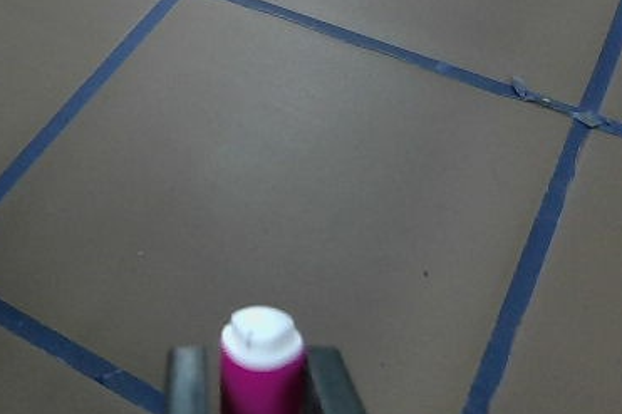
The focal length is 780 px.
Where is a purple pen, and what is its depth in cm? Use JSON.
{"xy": [264, 356], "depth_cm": 14.0}
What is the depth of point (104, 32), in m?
0.470
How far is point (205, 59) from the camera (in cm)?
45.2
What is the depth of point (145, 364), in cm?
33.3
